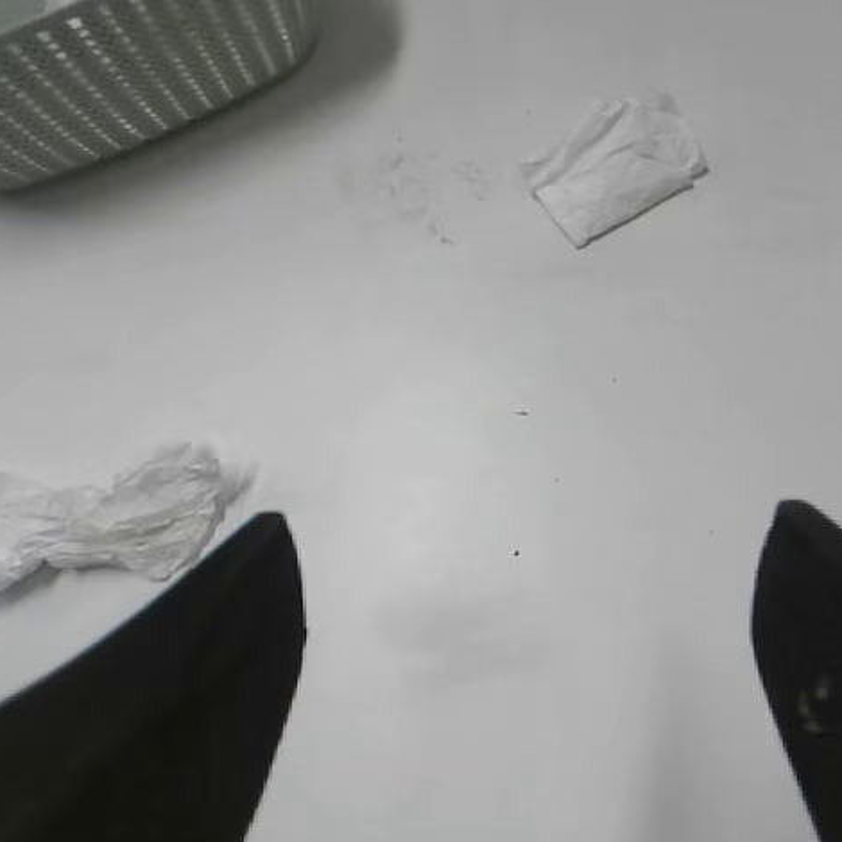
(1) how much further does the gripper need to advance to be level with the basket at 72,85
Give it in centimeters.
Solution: 24.9cm
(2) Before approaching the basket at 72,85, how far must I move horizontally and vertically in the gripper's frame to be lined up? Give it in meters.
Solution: 0.164m to the left, 0.043m up
